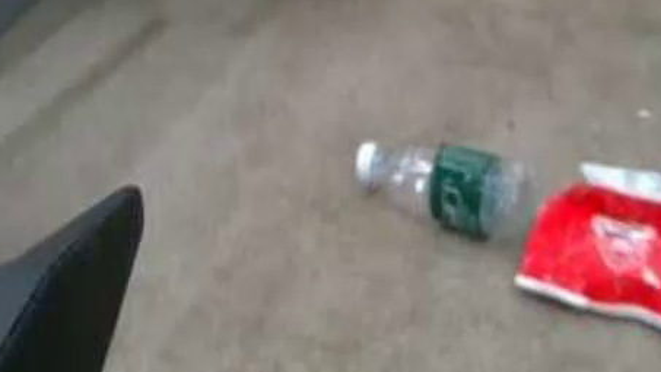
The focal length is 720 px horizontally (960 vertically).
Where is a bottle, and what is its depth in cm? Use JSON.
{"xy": [473, 191], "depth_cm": 67.2}
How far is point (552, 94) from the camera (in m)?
0.868
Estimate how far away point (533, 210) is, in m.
0.716
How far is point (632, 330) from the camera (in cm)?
60.6
